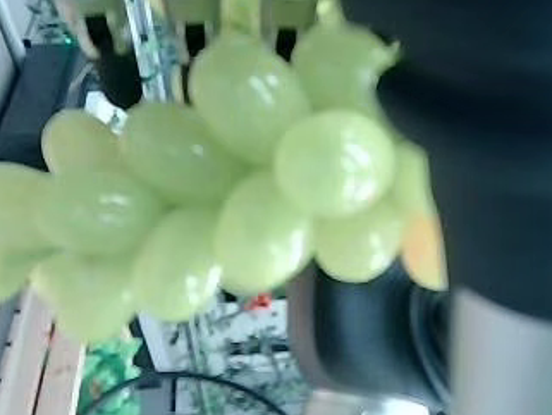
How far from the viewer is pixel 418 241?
0.438 feet

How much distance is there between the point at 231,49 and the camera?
0.119 meters

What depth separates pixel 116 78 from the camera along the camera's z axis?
0.497ft

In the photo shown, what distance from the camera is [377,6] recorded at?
0.227 feet

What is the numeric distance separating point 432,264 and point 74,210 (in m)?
0.089

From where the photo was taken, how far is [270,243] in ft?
0.369

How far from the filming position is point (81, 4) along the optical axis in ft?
0.393

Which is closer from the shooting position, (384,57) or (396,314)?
(384,57)

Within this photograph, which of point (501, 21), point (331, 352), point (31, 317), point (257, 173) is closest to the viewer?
point (501, 21)

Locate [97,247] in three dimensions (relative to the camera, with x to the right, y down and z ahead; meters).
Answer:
(-0.042, 0.009, 0.127)

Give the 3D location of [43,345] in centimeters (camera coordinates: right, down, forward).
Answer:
(-31.4, 18.5, 70.3)

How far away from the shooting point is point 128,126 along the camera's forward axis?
0.130 m

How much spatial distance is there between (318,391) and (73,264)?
0.133m

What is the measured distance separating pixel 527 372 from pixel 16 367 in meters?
0.724

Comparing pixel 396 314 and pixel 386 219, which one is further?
pixel 396 314

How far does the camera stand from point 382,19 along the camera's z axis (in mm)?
71

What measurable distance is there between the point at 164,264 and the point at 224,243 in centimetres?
1.6

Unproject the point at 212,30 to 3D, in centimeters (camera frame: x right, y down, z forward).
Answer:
(-1.7, -4.5, 14.7)

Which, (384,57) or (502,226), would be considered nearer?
(502,226)

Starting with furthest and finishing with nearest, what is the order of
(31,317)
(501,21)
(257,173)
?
1. (31,317)
2. (257,173)
3. (501,21)

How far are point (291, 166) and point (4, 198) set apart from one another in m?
0.074

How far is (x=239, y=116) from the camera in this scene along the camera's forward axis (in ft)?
0.384

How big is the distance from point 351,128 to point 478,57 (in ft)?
0.166
